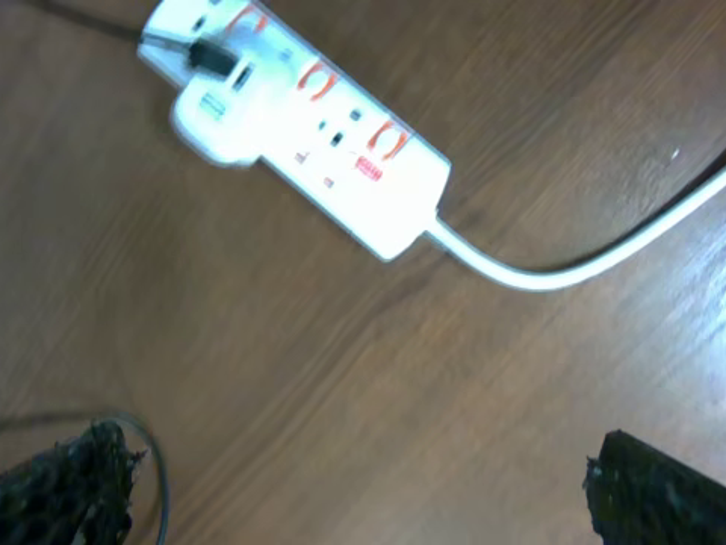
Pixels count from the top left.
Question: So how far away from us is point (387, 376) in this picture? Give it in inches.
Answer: 12.8 in

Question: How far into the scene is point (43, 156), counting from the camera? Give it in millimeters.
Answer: 348 mm

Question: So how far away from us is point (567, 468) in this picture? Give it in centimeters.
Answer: 31.5 cm

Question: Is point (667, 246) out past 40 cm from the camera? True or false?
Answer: false

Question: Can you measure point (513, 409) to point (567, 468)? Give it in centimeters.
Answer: 5.2 cm

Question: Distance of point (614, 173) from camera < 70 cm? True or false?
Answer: true

